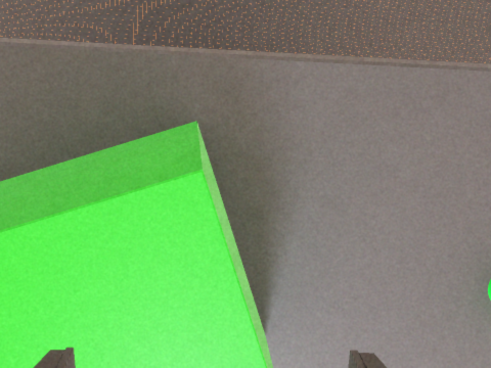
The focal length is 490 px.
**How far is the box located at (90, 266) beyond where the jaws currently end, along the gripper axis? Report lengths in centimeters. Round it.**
about 9 centimeters

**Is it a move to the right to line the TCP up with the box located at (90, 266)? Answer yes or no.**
no

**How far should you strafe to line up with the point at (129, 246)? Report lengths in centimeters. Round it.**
left 4 centimeters

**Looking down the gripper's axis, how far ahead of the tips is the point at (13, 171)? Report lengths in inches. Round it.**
about 7 inches

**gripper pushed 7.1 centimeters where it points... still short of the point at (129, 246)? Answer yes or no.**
yes

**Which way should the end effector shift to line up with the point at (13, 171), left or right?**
left

